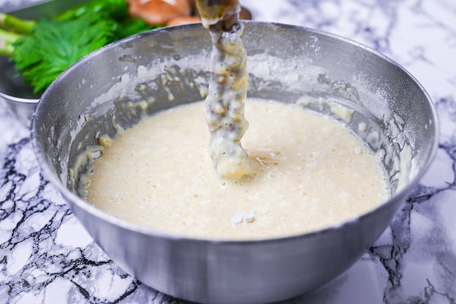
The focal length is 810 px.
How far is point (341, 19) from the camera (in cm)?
66.7
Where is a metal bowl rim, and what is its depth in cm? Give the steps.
Pixel: (230, 242)
Endpoints: (37, 160), (436, 138)
Apparent size = √((436 − 37)² + (160 − 138)²) = 400 px
Real size ≈ 18.5 cm
Depth = focal length × real size ÷ apparent size = 810 × 18.5 ÷ 400 = 37.5 cm
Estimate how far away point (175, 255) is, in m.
0.37
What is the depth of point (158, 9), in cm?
62.2
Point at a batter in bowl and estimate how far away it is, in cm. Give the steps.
Pixel: (241, 208)
Endpoints: (92, 177), (383, 175)
Apparent size = √((383 − 92)² + (177 − 175)²) = 291 px
Real size ≈ 17.2 cm
Depth = focal length × real size ÷ apparent size = 810 × 17.2 ÷ 291 = 47.9 cm
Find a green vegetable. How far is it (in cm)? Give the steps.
Pixel: (59, 46)
Endpoints: (17, 69), (112, 21)
Apparent size = √((112 − 17)² + (69 − 21)²) = 106 px
Real size ≈ 7.6 cm
Depth = focal length × real size ÷ apparent size = 810 × 7.6 ÷ 106 = 58.1 cm
